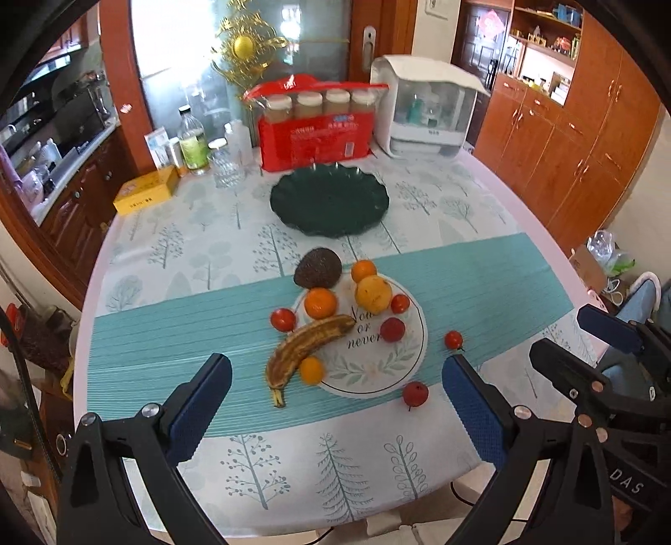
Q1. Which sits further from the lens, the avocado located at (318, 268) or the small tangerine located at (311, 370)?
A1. The avocado.

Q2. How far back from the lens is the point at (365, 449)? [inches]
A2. Approximately 10.7 inches.

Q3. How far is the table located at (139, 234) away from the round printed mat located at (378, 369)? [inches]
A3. Approximately 22.7 inches.

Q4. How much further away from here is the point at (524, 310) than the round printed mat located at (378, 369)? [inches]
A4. Approximately 2.2 inches.

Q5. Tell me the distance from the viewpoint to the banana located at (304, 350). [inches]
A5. Approximately 12.5 inches.

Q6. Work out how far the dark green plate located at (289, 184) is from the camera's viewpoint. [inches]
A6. Approximately 20.9 inches.

